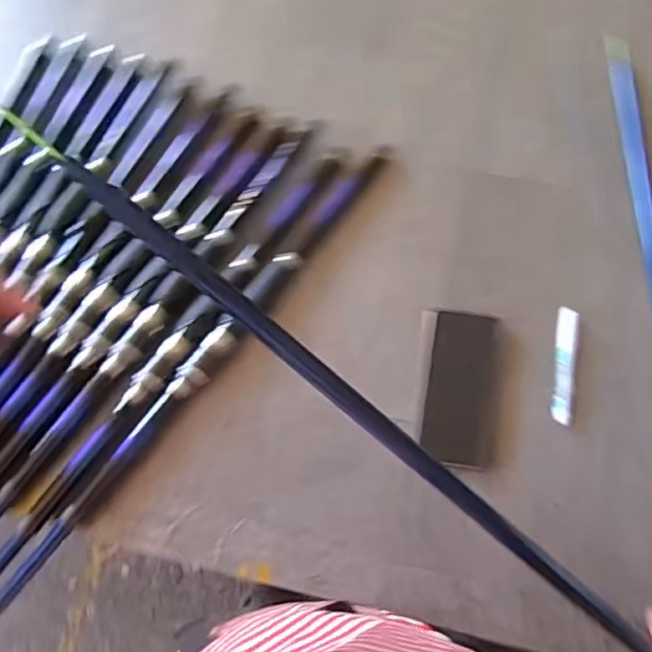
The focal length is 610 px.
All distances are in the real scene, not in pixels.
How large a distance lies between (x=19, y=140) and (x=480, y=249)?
553 mm

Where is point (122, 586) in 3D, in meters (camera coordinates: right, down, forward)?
(-0.432, 0.552, 1.279)

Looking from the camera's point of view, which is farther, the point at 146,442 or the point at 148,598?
the point at 148,598

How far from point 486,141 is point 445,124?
0.052 m

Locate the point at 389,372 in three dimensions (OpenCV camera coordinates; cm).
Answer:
(6.6, 4.8, 63.1)

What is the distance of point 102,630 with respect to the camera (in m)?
1.247

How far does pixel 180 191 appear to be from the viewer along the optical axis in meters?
0.707

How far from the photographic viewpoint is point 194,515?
57.3cm

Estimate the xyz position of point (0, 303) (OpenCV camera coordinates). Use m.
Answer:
(-0.160, -0.011, 0.301)

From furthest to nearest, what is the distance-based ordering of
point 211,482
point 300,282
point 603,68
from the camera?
1. point 603,68
2. point 300,282
3. point 211,482

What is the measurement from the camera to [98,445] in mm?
594

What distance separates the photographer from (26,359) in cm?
62.3

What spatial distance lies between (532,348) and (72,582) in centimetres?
111.8

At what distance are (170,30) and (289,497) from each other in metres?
0.625

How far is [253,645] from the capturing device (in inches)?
15.87

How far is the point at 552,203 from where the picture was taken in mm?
692

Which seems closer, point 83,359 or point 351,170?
point 83,359

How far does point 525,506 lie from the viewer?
577 mm

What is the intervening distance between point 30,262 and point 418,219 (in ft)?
1.384

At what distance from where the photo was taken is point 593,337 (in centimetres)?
63.2

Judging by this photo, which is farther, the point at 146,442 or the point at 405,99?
the point at 405,99

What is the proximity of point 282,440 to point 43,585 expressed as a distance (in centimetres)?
96.5

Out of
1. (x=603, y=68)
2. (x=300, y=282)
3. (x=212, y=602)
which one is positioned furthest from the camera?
(x=212, y=602)
